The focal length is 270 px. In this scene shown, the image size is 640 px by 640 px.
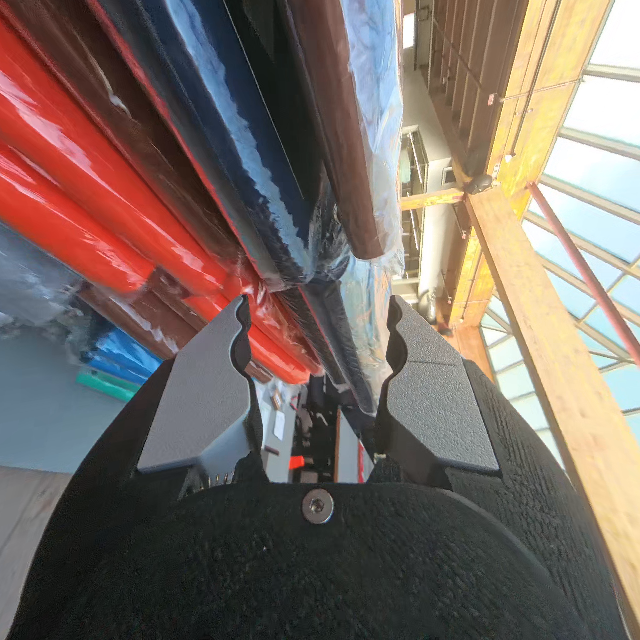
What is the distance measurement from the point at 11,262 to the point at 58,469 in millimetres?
434

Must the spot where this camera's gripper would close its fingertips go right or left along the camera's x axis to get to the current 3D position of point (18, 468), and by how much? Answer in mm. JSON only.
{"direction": "left", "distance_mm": 468}

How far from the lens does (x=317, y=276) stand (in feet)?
0.644

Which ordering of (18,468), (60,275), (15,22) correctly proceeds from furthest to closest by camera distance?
(18,468) > (60,275) > (15,22)

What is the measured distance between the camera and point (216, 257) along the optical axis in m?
0.221

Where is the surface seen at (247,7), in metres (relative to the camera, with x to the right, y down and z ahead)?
(-0.026, -0.114, 0.098)

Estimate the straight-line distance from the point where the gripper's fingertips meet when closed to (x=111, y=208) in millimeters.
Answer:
144

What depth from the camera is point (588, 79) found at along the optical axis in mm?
3726

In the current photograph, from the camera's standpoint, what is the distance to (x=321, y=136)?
0.121 m

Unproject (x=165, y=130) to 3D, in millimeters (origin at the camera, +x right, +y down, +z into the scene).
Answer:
(-86, -105, 149)

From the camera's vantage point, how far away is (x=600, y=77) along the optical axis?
3.612 meters

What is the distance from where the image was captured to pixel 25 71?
0.125 meters

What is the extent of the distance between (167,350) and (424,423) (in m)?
0.337

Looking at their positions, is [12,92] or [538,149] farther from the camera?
[538,149]

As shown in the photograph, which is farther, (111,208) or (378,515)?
(111,208)

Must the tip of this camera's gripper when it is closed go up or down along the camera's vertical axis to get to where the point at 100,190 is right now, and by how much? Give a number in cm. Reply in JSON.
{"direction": "up", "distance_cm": 6.4}

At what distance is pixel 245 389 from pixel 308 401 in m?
3.348

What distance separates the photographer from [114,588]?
0.135 feet

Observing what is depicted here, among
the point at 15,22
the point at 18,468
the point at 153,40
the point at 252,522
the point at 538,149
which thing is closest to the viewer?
the point at 252,522

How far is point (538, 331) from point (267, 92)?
418.5 cm

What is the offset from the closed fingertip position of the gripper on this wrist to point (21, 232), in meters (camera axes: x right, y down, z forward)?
(-0.186, -0.041, 0.015)

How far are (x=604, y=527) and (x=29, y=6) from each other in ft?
12.451

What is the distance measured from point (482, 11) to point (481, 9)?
0.182 ft

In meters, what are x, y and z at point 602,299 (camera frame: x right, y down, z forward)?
(3.572, -0.259, 3.391)

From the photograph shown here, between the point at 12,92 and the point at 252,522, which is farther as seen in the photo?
the point at 12,92

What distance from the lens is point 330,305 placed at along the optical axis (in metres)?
0.221

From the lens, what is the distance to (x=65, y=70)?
0.125m
